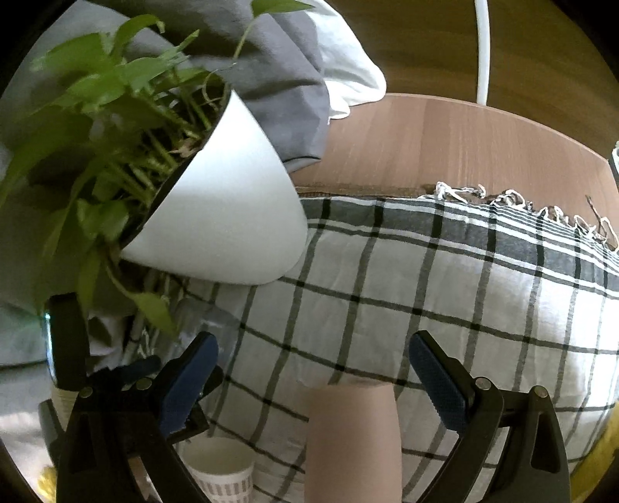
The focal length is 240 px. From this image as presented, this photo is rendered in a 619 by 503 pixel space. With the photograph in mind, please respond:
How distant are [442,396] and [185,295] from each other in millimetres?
297

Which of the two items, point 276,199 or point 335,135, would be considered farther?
point 335,135

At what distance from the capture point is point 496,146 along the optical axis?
19.0 centimetres

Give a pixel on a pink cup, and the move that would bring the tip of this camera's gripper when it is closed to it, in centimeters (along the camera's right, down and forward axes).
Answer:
(352,441), offset (2.3, 7.0, -1.4)

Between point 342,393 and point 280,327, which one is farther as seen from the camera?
point 280,327

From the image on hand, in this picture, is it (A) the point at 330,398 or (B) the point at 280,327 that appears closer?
(A) the point at 330,398

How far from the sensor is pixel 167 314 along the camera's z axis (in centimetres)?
12.6

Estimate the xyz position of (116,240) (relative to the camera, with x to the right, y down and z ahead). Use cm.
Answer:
(-10.7, -1.4, 9.7)

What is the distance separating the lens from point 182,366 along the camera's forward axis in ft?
0.245

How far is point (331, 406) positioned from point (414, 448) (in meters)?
0.098

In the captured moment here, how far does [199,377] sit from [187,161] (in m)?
0.097

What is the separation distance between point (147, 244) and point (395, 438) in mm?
192

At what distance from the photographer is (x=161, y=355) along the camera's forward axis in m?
0.266

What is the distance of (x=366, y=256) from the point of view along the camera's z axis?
20.9cm

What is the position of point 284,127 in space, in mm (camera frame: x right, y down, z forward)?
(-33, -159, 239)

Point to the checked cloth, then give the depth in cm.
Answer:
(444,279), 17.7 cm

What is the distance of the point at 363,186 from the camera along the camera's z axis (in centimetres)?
23.8

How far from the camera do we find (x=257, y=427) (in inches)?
7.76

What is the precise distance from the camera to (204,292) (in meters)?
0.269

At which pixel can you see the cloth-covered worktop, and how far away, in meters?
[464, 142], 0.208 meters
